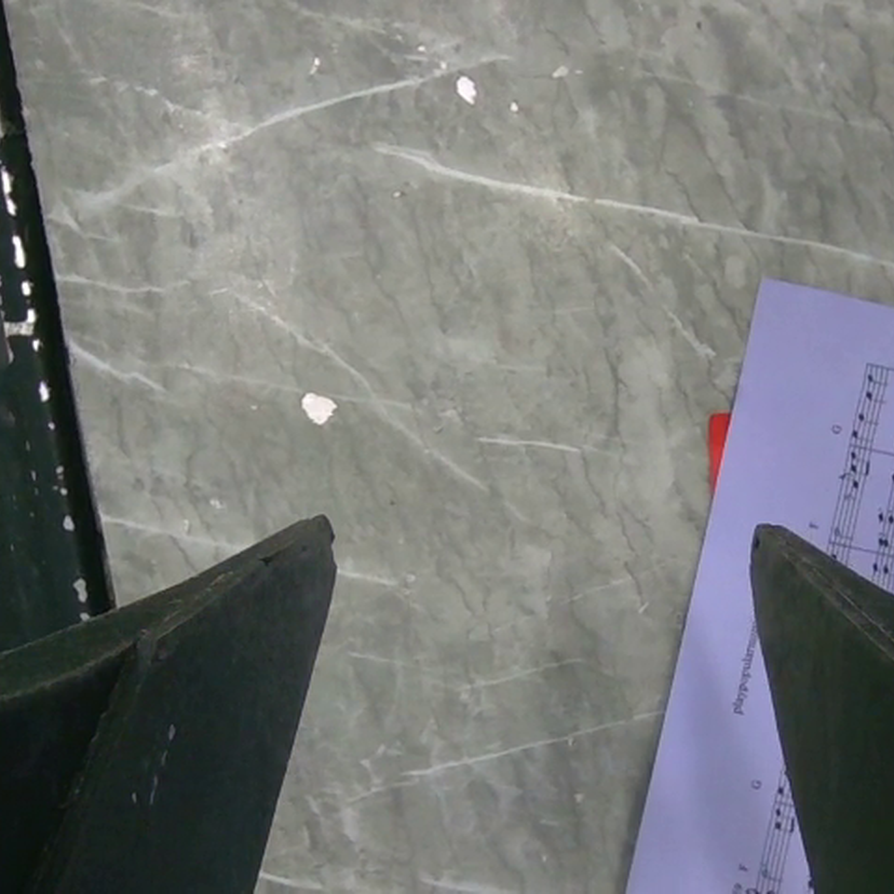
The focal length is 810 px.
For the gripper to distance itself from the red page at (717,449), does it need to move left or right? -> left
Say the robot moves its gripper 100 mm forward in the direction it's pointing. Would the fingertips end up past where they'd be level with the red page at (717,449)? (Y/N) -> Y
